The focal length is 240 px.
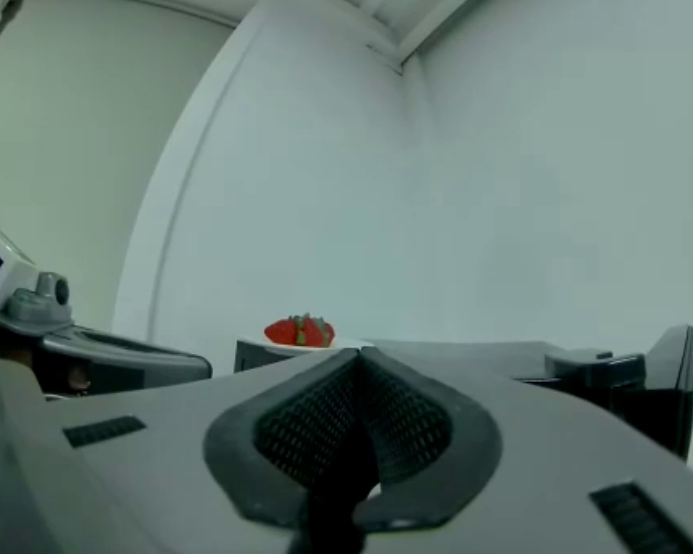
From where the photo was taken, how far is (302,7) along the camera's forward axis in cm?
89.8

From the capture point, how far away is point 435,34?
1.010 m

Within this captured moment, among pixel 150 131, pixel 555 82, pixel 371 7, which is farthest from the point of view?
pixel 371 7

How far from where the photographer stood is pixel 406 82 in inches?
46.29

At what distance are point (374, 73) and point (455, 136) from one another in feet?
2.193

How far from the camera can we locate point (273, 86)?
80.4cm

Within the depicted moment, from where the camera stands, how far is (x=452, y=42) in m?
0.908

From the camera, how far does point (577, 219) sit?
20.91 inches

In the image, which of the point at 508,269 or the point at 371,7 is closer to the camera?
the point at 508,269

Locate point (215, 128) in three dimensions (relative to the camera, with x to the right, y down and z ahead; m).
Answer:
(-0.463, -0.488, 0.690)

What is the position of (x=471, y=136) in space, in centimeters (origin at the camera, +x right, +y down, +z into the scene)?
(53.4, -58.7, 85.1)

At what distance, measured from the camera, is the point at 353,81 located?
1.018m

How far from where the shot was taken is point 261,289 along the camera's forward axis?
2.388ft

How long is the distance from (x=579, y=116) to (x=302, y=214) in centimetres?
100.0

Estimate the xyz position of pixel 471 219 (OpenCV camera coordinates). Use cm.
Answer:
(48.3, -21.0, 85.6)

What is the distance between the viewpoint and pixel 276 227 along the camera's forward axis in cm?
76.9

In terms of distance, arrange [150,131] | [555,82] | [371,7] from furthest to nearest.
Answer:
[371,7]
[150,131]
[555,82]

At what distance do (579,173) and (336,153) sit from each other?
878 mm

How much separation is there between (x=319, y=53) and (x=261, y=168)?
0.795 metres

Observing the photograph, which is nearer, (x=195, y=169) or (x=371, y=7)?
(x=195, y=169)

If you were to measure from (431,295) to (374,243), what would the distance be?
0.311 metres

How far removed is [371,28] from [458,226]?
53.95 inches
